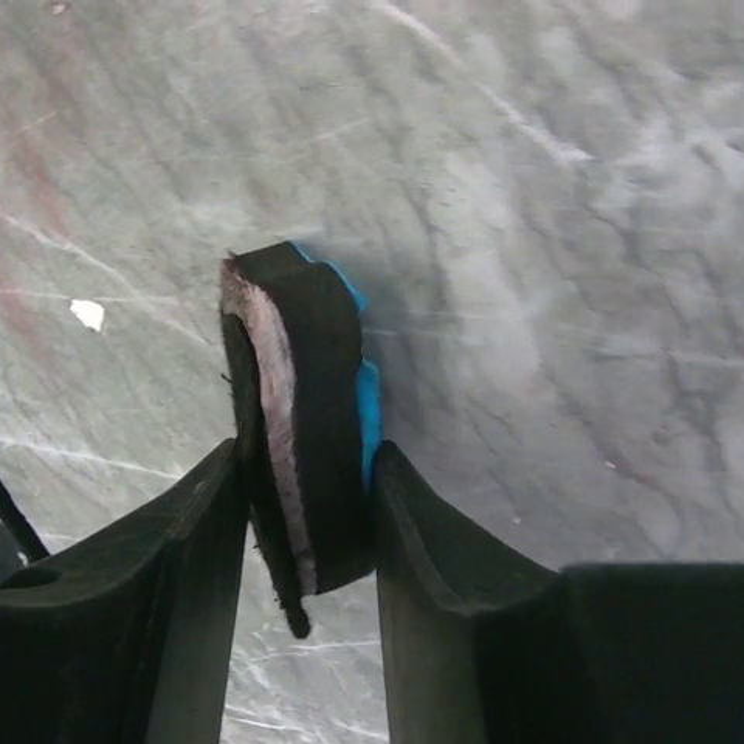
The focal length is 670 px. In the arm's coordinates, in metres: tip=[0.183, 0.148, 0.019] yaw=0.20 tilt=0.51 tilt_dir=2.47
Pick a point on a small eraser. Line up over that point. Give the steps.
Small eraser: at (301, 389)
Spot straight below the gripper: (308, 453)
Error right in the picture: about 0.005 m
Error up in the picture: about 0.026 m
Picture right, in the arm's axes = (cos(yaw), sin(yaw)) = (cos(0.20), sin(0.20)) = (0.980, 0.199)
Picture up, in the arm's axes = (-sin(yaw), cos(yaw)) = (-0.199, 0.980)
Move = error right * picture right + error up * picture up = 0.005 * (0.980, 0.199) + 0.026 * (-0.199, 0.980) = (0.000, 0.026) m
New position = tip + move = (0.183, 0.148) + (0.000, 0.026) = (0.183, 0.174) m
Distance to move = sqrt(0.000^2 + 0.026^2) = 0.026 m
Lined up before moving (within 0.02 m)? 0.026 >= 0.02, so no
